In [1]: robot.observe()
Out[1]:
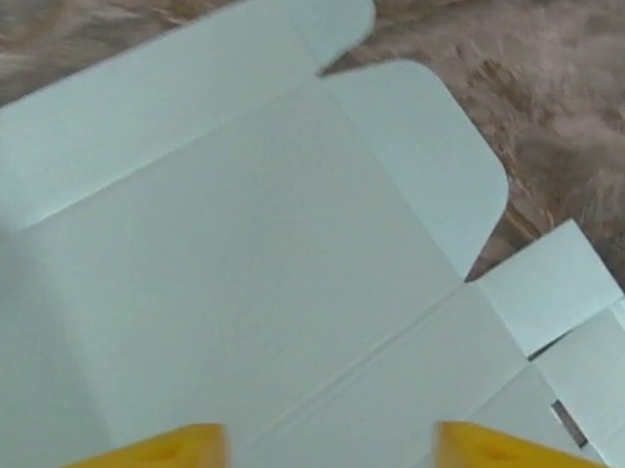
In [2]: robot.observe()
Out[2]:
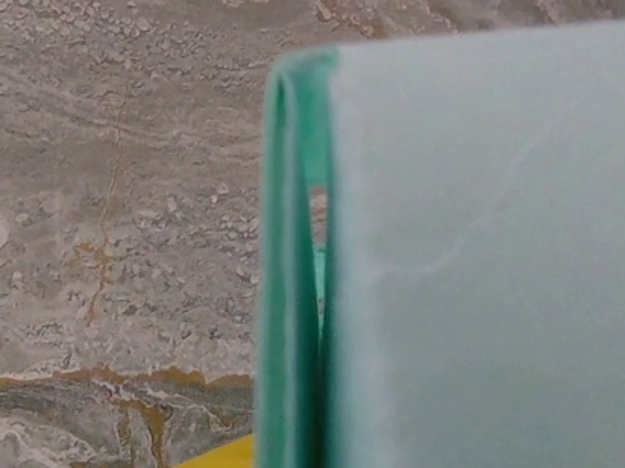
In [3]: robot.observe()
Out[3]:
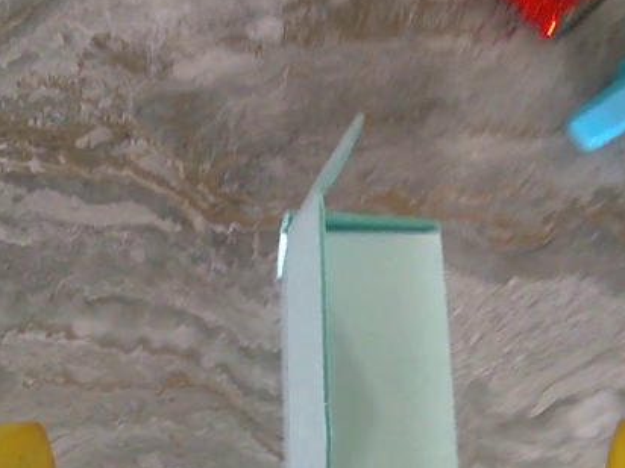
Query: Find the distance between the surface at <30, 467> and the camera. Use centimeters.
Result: 9 cm
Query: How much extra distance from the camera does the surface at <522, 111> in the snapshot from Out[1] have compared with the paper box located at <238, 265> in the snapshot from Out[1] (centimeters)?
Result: 5 cm
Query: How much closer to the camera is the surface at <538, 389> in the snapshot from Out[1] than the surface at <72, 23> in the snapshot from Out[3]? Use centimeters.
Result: 5 cm
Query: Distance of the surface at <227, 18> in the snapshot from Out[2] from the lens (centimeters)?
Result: 16 cm
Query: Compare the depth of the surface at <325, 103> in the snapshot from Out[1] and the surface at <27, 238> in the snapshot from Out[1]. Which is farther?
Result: the surface at <325, 103> in the snapshot from Out[1]
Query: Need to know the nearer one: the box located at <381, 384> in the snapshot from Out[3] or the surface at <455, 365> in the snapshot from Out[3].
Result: the box located at <381, 384> in the snapshot from Out[3]
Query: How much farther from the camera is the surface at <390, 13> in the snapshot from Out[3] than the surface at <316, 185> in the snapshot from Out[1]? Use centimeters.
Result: 5 cm
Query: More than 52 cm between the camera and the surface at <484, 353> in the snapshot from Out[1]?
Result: nope
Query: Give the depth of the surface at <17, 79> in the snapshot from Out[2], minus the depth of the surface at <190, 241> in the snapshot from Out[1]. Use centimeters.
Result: -6 cm
